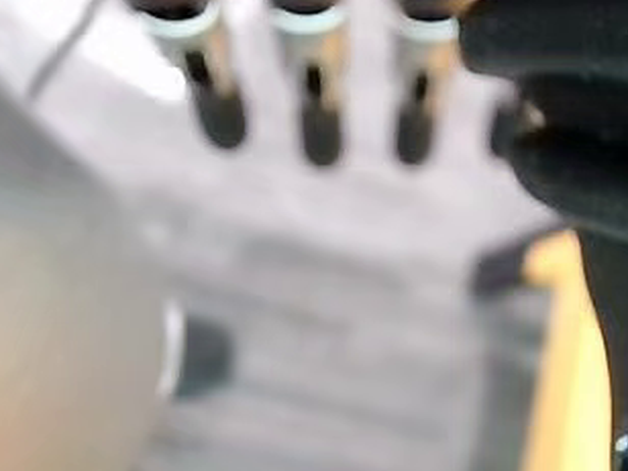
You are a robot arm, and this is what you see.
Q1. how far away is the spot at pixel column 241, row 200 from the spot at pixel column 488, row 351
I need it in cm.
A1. 28.3 centimeters

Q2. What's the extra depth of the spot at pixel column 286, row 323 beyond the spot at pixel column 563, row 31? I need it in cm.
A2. 48.2 centimeters

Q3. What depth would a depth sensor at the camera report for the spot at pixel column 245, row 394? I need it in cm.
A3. 51.9 centimeters

